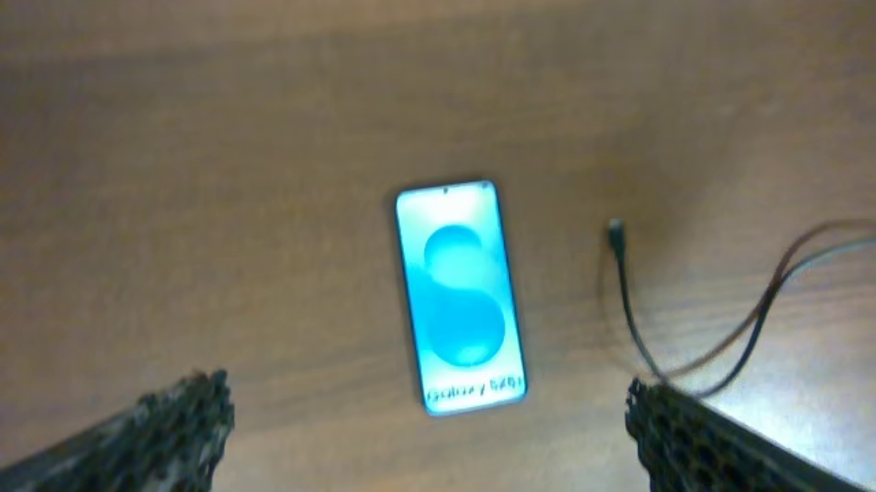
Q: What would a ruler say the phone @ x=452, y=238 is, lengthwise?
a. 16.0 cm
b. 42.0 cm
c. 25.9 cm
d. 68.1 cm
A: a. 16.0 cm
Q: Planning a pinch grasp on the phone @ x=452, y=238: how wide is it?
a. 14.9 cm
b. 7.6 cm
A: b. 7.6 cm
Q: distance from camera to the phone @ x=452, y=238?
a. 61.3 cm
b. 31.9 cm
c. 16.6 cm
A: b. 31.9 cm
